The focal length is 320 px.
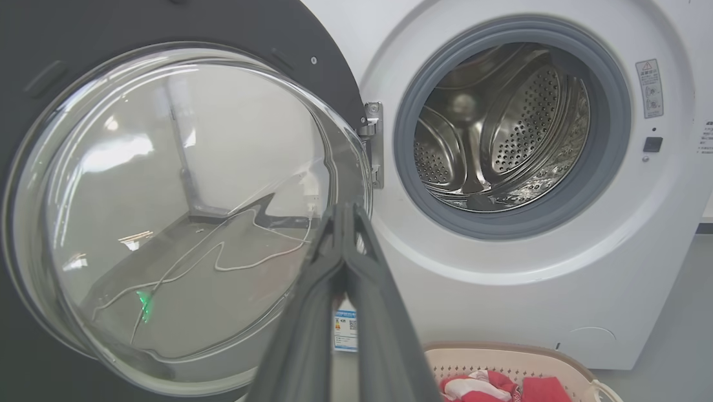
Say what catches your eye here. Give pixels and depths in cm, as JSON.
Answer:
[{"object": "white woven laundry basket", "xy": [529, 355], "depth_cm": 54.0}, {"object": "washing machine", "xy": [529, 278], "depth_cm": 55.5}]

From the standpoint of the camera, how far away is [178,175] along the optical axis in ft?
0.871

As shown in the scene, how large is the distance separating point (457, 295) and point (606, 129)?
1.183 ft

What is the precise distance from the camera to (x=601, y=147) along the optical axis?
18.42 inches

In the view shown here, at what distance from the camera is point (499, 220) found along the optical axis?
545 mm

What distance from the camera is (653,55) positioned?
1.303 feet

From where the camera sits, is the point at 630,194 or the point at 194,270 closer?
the point at 194,270

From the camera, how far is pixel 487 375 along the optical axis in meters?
0.557

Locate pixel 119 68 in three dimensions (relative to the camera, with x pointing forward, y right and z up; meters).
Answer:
(0.218, -0.169, 0.094)

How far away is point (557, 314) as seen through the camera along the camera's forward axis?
57.4 cm

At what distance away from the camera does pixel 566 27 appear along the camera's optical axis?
0.398 meters

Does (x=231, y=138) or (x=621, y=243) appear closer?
(x=231, y=138)

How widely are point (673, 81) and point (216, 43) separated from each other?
57.2 cm

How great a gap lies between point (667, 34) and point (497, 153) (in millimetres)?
487

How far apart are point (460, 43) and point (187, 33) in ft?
1.133

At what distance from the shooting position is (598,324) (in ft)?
1.875

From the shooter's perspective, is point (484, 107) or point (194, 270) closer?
point (194, 270)

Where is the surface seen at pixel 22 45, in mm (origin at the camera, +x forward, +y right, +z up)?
(184, -209, 97)
